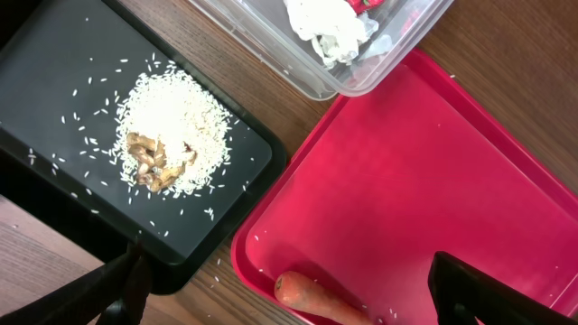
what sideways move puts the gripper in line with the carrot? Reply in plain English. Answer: Estimate: 1.2 cm right.
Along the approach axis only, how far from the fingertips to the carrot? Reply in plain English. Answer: It's 13.6 cm.
